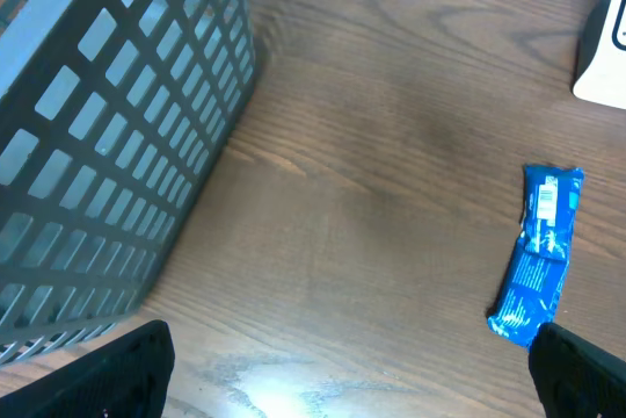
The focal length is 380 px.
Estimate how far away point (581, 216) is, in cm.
41.1
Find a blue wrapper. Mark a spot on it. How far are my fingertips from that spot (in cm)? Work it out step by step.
Where the fingertips would meet: at (345, 342), depth ≈ 9.5 cm
Blue wrapper: at (540, 259), depth ≈ 37.5 cm
Ahead = object depth - fingertip depth = 37.5 - 9.5 = 28.0 cm
Right of the fingertips ≈ 19.3 cm
Down from the fingertips ≈ 1.6 cm
Distance = sqrt(ahead^2 + right^2 + down^2) = sqrt(28.0^2 + 19.3^2 + 1.6^2) = 34.0 cm
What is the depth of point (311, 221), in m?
0.408
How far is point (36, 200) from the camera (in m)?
0.190
